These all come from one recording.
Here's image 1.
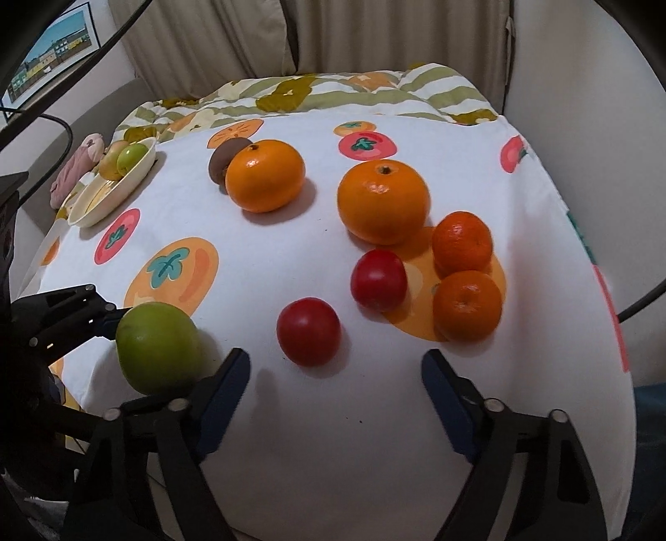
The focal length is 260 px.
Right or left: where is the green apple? left
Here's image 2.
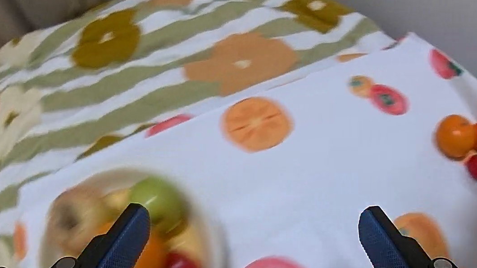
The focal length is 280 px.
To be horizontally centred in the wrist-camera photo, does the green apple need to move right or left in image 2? right
